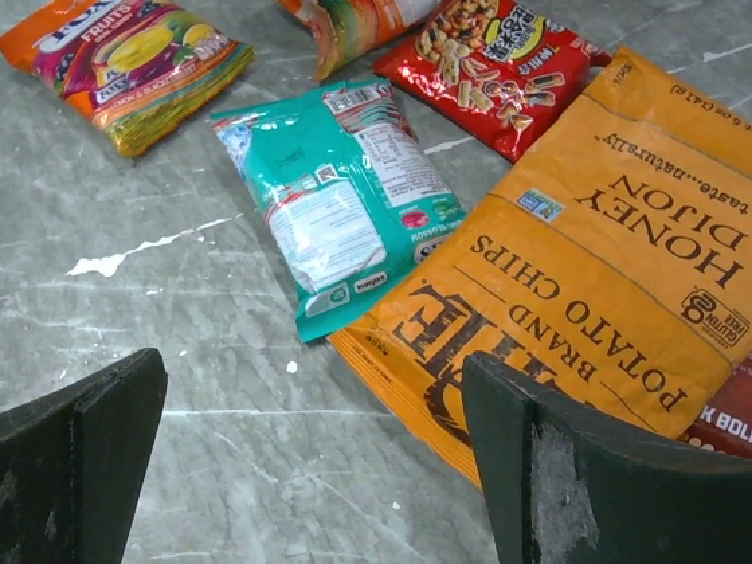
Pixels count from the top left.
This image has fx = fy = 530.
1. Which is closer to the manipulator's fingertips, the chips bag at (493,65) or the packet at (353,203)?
the packet
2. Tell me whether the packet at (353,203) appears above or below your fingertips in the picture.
above
